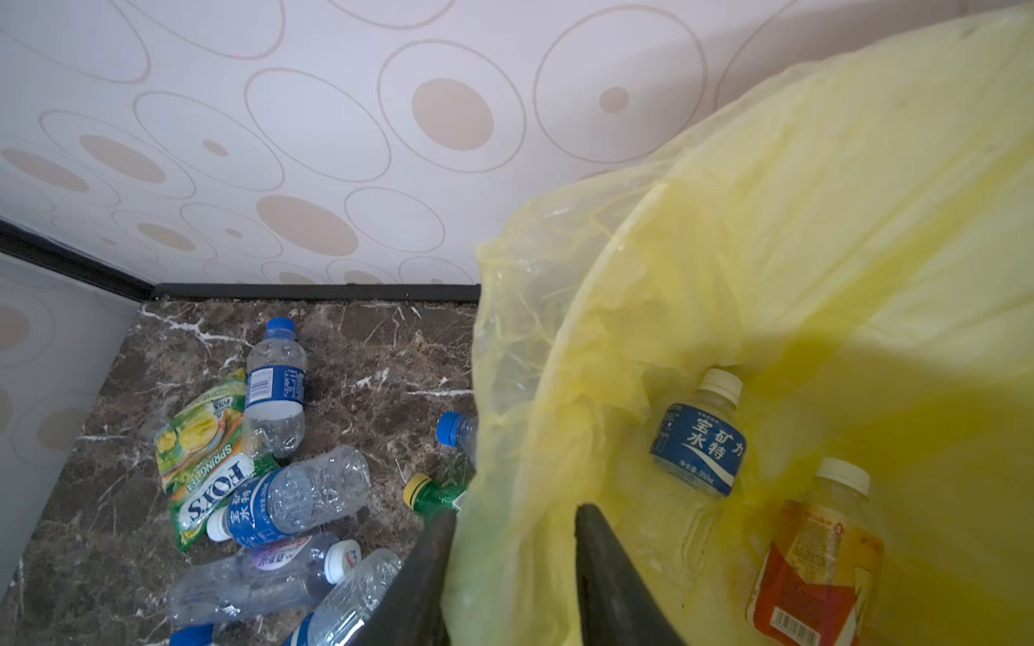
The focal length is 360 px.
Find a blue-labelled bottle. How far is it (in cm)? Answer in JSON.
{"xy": [278, 359], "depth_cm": 41.9}
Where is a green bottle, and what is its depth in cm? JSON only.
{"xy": [425, 494], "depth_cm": 34.8}
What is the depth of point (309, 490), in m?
0.343
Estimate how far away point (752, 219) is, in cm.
14.1
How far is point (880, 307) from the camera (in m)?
0.196
